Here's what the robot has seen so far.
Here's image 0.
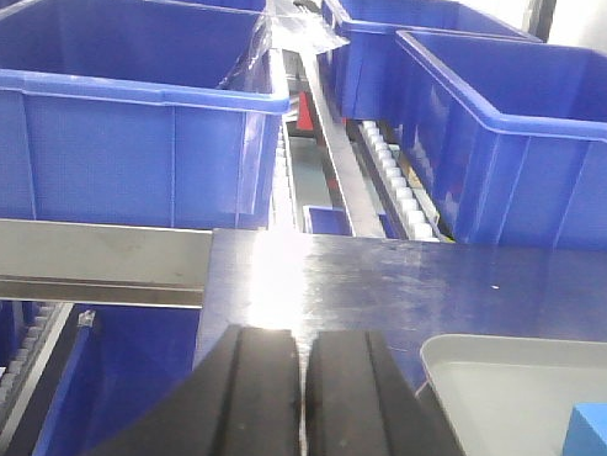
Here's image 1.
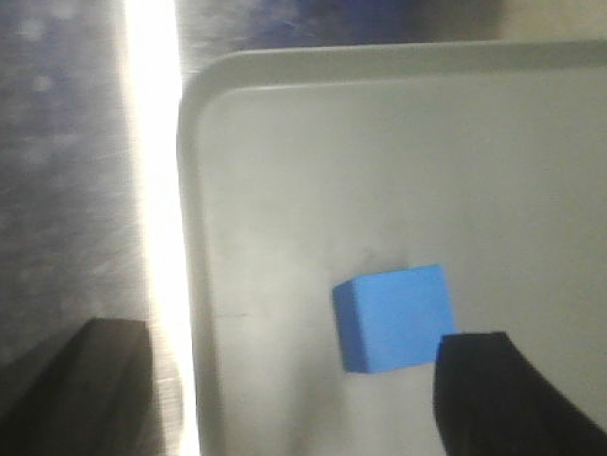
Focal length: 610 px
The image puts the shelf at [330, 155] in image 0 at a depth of 34 in.
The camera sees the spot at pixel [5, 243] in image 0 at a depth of 25 in.
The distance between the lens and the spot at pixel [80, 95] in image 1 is 10 in.
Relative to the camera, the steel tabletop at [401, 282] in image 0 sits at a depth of 22 in.
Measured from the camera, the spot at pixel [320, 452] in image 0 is 3 in away.
